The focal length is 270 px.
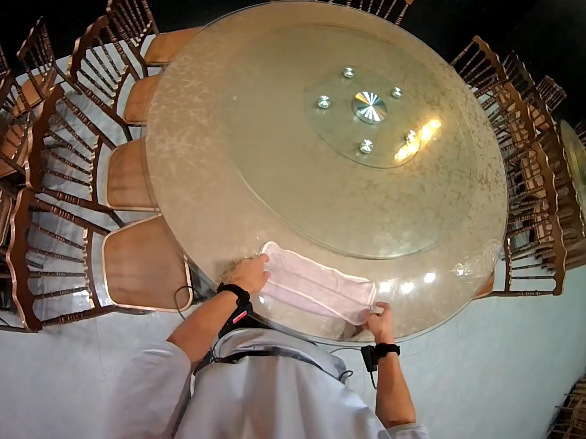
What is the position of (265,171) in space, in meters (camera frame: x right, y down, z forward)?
(-0.079, -0.140, 0.762)

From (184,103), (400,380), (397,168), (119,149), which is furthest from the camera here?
(119,149)

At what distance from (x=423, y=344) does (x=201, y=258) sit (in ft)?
5.502

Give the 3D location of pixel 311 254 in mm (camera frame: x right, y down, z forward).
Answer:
(50, 96, 713)

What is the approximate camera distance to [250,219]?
2.333 feet

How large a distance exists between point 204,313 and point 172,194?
1.368 feet

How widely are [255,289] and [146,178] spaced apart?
0.462m

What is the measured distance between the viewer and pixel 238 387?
1.043 feet

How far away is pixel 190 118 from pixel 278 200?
15.63 inches

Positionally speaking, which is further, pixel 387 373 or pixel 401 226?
pixel 401 226

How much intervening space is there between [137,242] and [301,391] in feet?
2.636

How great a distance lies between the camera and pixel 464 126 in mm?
1043

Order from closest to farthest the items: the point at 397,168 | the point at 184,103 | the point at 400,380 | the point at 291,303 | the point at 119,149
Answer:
the point at 400,380, the point at 291,303, the point at 184,103, the point at 397,168, the point at 119,149

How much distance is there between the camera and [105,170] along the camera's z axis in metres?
1.255

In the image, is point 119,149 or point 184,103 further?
point 119,149

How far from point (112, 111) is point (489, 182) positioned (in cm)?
182.1

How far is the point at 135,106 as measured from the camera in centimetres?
108.4

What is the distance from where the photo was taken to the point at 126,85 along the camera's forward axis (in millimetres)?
1505

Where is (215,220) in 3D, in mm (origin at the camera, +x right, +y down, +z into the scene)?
(-210, 4, 695)

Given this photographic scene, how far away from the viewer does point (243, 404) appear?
27.9 centimetres

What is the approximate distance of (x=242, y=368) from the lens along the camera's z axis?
1.240 feet

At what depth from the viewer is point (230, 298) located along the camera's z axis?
0.472 m

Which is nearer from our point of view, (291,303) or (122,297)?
(291,303)
